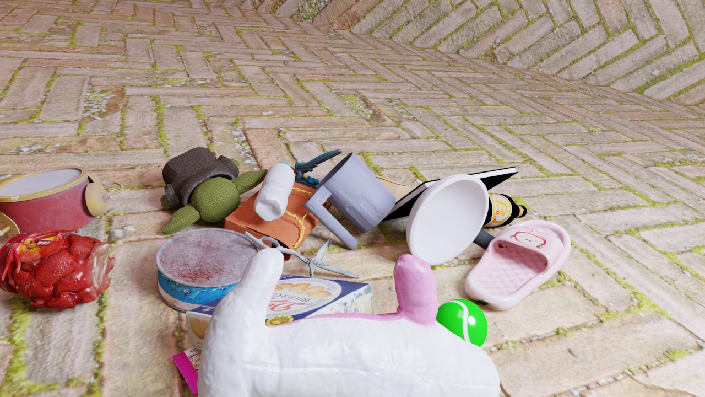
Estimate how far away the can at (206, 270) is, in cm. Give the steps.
Edges: (157, 251), (257, 251)
Actual size ≈ 12.9 cm
Size in pixels = 257 − 157 = 100 px
Focal length ≈ 510 px
Distance from the camera = focal length × actual size ÷ size in pixels = 510 × 12.9 ÷ 100 = 65.8 cm
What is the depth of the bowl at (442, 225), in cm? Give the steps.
Edges: (446, 176), (446, 262)
Actual size ≈ 12.8 cm
Size in pixels = 262 − 176 = 86 px
Distance from the camera = focal length × actual size ÷ size in pixels = 510 × 12.8 ÷ 86 = 75.9 cm
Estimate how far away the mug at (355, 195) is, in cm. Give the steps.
Edges: (325, 226), (375, 176)
Actual size ≈ 11.1 cm
Size in pixels = √((375 − 325)² + (226 − 176)²) = 71 px
Distance from the camera = focal length × actual size ÷ size in pixels = 510 × 11.1 ÷ 71 = 79.7 cm
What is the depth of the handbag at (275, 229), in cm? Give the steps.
Edges: (224, 220), (318, 220)
Actual size ≈ 14.7 cm
Size in pixels = 318 − 224 = 94 px
Distance from the camera = focal length × actual size ÷ size in pixels = 510 × 14.7 ÷ 94 = 79.8 cm
